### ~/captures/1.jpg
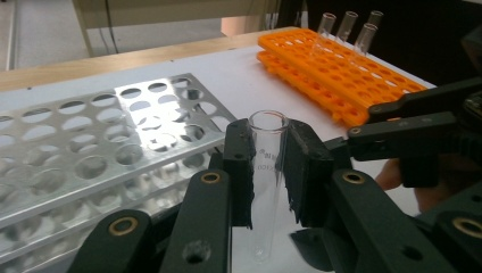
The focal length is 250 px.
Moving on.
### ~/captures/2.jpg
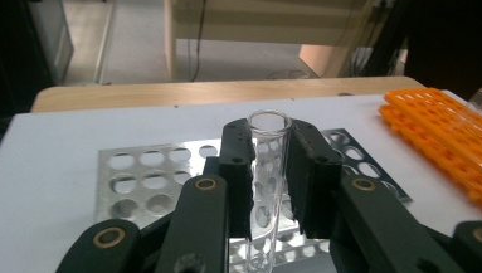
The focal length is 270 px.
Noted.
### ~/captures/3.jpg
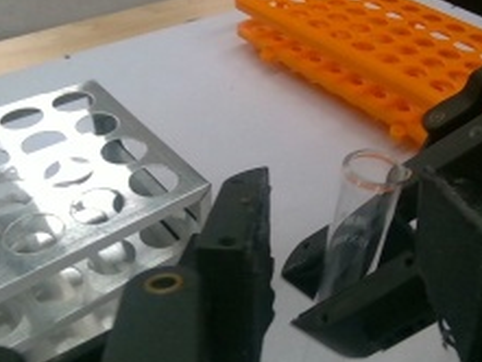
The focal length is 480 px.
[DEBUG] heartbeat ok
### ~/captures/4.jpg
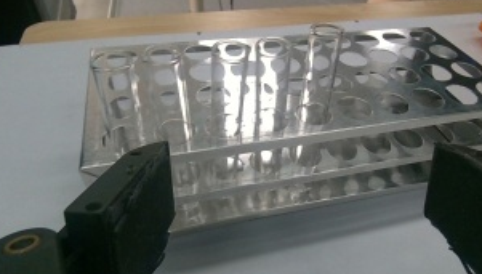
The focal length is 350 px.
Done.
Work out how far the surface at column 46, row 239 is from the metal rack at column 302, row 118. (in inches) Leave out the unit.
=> 5.2
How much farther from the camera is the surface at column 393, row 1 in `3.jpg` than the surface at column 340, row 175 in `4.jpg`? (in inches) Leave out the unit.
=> 8.5
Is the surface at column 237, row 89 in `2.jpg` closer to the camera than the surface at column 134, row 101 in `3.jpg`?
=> no
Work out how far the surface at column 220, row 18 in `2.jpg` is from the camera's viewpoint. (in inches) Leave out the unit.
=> 55.7
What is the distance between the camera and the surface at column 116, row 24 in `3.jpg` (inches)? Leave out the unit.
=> 20.0
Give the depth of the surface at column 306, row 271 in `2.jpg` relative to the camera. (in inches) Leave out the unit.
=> 9.6
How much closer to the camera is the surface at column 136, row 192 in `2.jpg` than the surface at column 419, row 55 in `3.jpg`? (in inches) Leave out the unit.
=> 5.4
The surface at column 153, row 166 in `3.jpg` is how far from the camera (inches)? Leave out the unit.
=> 8.0
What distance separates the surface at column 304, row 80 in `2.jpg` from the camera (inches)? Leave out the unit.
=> 22.8
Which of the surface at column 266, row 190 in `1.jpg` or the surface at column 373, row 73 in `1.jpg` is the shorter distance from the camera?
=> surface at column 266, row 190 in `1.jpg`
